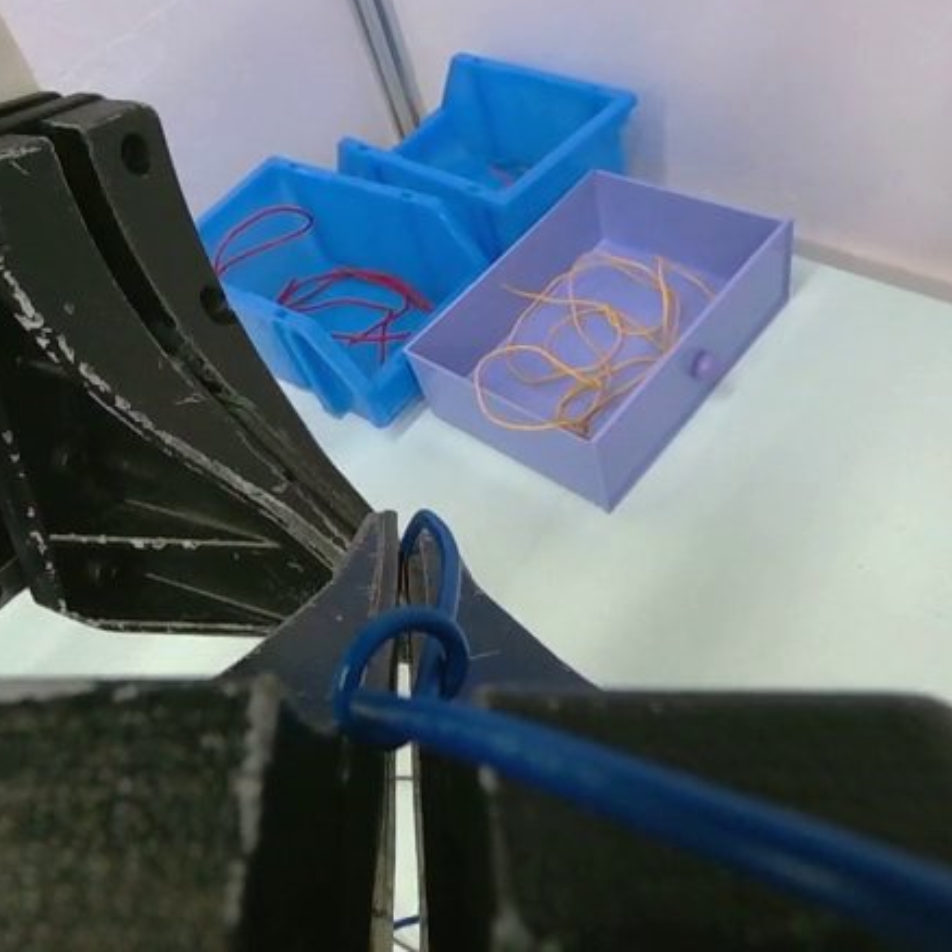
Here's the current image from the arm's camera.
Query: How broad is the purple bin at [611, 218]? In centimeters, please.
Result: Around 24.0 centimeters.
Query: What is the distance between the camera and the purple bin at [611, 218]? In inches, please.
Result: Around 27.1 inches.
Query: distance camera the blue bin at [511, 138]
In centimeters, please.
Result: Around 78.2 centimeters.
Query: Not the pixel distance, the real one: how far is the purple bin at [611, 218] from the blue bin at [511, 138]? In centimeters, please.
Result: Around 15.3 centimeters.
